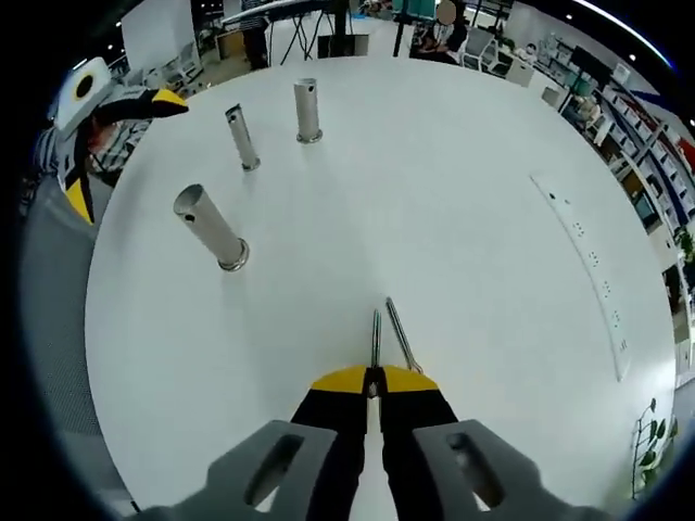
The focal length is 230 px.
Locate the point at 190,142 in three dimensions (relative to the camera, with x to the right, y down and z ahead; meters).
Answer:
(-0.235, -0.169, 0.217)

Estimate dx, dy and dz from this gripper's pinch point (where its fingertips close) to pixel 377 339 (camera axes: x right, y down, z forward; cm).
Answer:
(0.6, -1.6, 1.2)

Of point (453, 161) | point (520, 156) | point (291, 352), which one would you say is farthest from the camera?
point (520, 156)

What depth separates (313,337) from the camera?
13.6cm

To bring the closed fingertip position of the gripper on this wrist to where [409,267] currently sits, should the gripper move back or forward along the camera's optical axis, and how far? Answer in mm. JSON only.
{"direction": "forward", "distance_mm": 34}

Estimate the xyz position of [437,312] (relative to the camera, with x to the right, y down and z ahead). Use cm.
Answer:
(5.1, 3.1, 14.7)

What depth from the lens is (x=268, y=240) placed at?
161mm

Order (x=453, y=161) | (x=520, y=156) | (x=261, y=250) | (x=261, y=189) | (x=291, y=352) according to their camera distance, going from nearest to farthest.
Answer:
(x=291, y=352) < (x=261, y=250) < (x=261, y=189) < (x=453, y=161) < (x=520, y=156)

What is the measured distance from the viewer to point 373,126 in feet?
0.753

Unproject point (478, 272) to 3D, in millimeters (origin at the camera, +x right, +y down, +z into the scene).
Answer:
(90, 6, 161)

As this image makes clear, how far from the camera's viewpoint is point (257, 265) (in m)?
0.153

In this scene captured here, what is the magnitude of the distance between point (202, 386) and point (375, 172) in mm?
223

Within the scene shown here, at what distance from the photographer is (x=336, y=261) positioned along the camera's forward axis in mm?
158

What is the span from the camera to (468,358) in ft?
0.441

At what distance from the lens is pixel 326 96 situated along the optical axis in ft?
0.863

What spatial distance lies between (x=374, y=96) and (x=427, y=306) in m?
0.302

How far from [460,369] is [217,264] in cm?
19.0

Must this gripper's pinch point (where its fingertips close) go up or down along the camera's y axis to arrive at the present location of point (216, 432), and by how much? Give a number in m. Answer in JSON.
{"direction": "down", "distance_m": 0.051}

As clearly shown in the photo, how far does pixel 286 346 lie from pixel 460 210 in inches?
6.92

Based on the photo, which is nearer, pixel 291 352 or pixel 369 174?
pixel 291 352

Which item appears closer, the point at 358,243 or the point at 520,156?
the point at 358,243

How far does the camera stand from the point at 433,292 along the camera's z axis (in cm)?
15.3

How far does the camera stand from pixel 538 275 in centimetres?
16.5

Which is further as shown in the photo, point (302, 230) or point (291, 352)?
point (302, 230)

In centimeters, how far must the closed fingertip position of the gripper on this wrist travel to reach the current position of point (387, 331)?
2.8

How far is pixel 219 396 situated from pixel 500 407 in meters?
0.194

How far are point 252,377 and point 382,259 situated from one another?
119 mm
